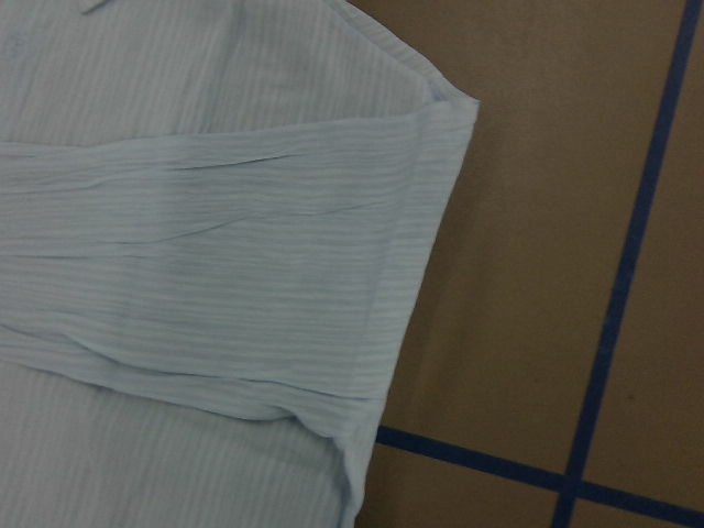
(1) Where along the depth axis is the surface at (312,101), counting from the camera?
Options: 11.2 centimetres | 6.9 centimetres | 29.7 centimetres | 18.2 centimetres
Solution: 29.7 centimetres
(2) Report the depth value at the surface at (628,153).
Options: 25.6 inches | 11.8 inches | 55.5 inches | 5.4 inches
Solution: 11.8 inches
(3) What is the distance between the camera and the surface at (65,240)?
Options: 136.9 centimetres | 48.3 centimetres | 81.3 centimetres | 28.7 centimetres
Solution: 28.7 centimetres
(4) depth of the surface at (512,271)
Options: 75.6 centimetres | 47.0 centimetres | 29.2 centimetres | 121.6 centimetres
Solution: 29.2 centimetres
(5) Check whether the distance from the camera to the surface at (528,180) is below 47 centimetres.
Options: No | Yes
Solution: Yes
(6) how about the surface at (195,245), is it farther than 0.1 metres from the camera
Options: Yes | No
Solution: Yes
